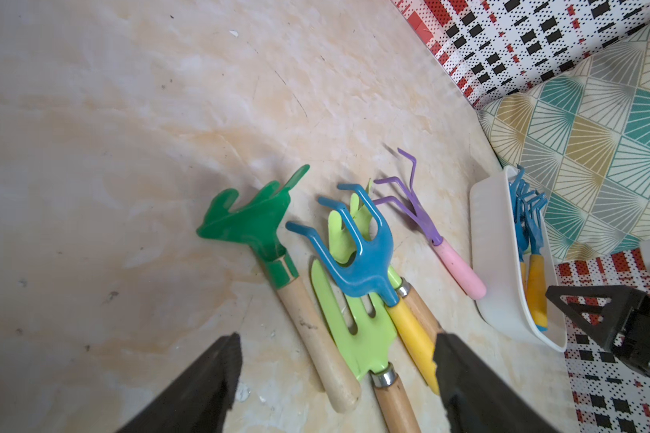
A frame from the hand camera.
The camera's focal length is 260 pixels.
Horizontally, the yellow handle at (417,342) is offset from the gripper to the right.
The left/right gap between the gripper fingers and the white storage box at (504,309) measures 21 cm right.
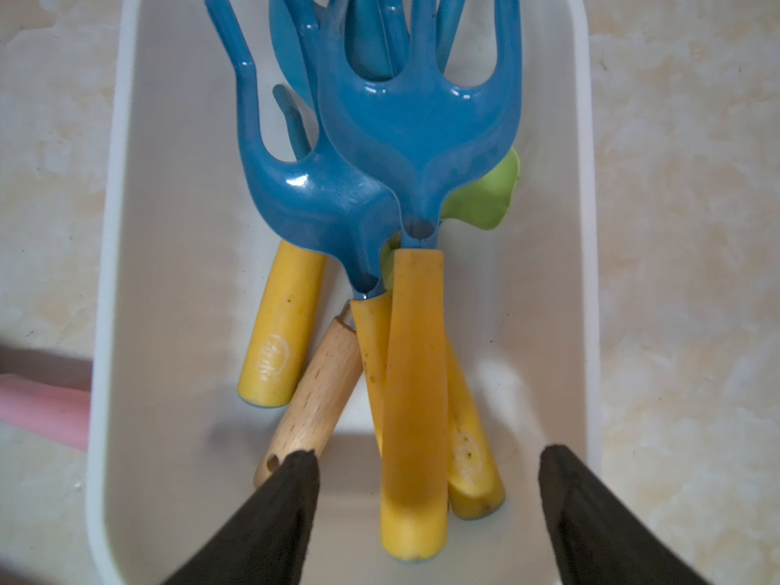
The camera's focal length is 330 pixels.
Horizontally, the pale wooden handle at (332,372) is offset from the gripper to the left.
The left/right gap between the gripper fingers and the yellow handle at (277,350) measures 6 cm left.
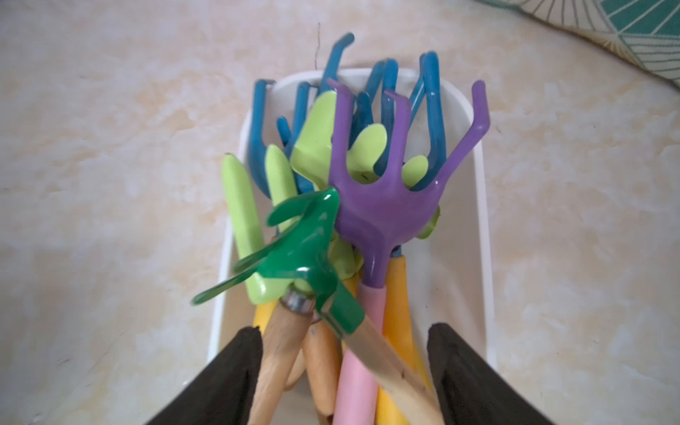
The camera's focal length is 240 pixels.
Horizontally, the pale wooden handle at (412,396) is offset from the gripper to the right.
